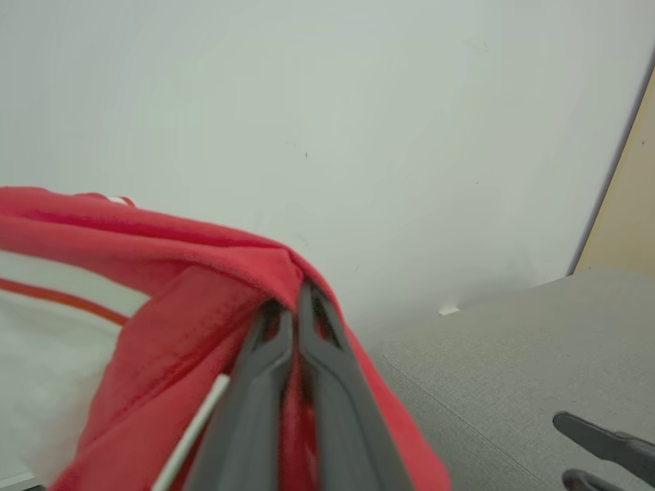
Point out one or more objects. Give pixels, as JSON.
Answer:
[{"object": "thin white strip", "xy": [187, 442]}]

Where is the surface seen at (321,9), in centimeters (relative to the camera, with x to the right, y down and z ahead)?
(-1.0, -36.9, 61.3)

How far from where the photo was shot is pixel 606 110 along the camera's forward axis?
1.36m

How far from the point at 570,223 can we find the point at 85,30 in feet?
5.29

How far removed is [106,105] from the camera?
18.54 inches

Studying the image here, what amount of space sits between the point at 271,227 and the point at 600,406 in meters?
0.56

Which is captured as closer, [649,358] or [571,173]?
[649,358]

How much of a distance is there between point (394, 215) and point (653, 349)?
0.52 m

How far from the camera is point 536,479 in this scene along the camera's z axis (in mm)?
458

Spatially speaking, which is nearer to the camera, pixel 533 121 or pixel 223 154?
pixel 223 154

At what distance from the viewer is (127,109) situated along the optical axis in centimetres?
48.7

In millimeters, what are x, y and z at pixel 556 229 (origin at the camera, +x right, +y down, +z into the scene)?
(812, -57, 1460)

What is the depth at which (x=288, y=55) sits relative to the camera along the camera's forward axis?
60.4 centimetres

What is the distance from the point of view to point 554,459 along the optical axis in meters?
0.47

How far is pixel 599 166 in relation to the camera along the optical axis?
59.11 inches

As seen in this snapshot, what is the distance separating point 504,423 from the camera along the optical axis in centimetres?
51.9

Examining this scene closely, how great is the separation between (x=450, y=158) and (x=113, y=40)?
0.73 meters

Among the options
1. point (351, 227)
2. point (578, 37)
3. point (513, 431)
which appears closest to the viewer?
point (513, 431)
